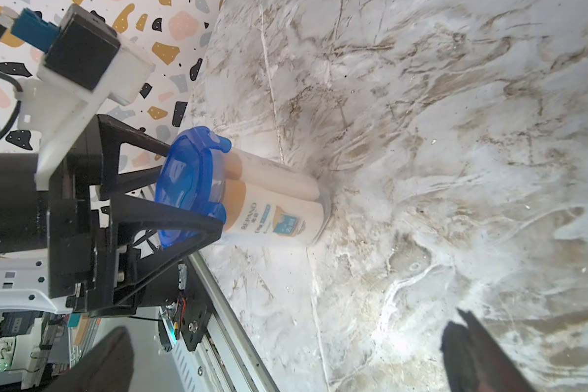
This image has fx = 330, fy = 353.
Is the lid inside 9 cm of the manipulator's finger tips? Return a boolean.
False
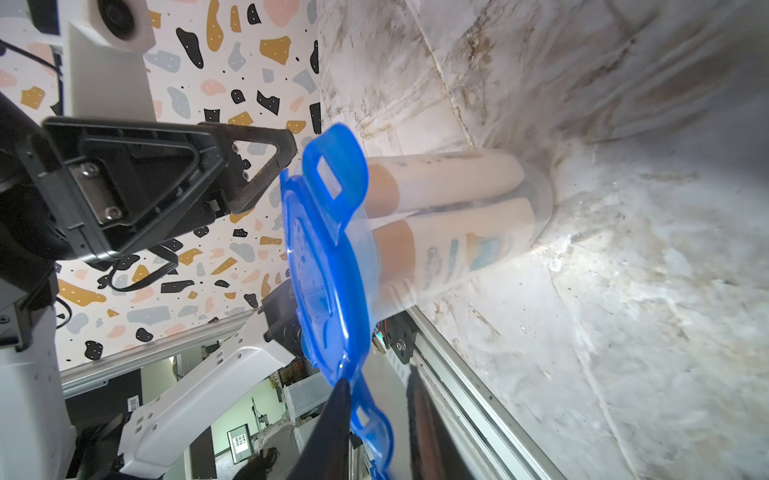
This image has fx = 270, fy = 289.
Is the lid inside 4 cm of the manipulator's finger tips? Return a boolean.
False
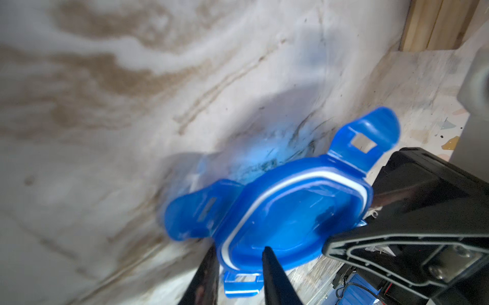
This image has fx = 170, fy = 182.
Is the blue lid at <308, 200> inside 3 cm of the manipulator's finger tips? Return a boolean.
False
